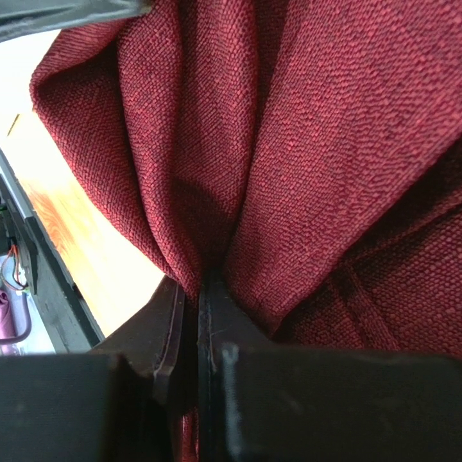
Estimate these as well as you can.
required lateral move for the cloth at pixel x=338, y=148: right
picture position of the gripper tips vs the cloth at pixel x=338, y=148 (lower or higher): lower
